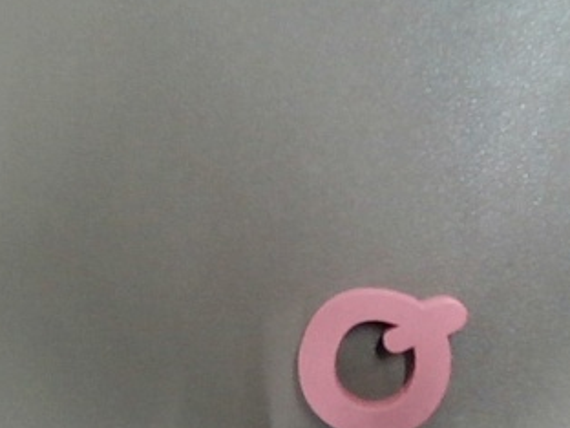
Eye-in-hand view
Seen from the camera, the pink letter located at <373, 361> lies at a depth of 156 millimetres.
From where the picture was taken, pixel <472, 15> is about 158 millimetres away.
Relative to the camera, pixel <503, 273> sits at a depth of 154 millimetres.
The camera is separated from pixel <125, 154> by 165 millimetres.
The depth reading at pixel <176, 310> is 162 millimetres.
